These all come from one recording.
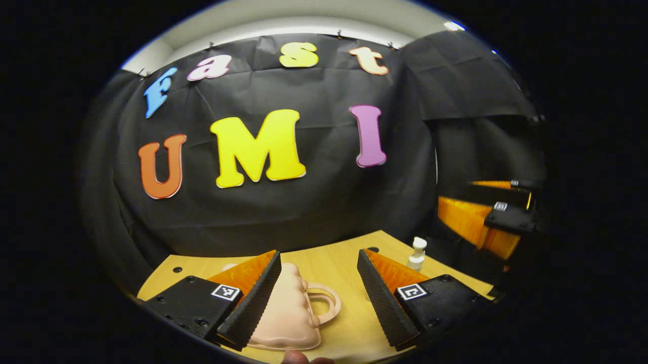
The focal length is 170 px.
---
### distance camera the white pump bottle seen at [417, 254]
~0.291 m

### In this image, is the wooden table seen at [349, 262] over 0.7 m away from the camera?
No

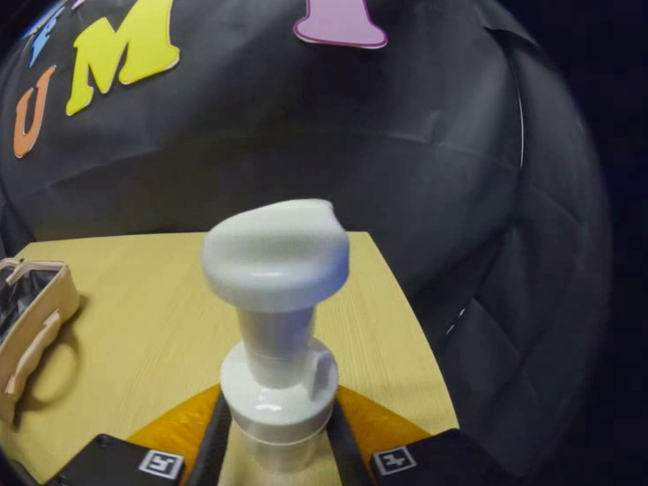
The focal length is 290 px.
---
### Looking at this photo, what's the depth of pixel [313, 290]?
~0.070 m

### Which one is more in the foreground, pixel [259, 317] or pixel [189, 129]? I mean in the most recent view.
Pixel [259, 317]

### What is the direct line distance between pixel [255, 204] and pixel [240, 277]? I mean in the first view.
~0.503 m

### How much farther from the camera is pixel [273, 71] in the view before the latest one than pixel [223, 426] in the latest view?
0.407 m

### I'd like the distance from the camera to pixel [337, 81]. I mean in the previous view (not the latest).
~0.576 m

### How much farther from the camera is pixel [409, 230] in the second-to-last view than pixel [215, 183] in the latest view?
0.155 m

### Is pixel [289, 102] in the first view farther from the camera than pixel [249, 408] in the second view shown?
Yes

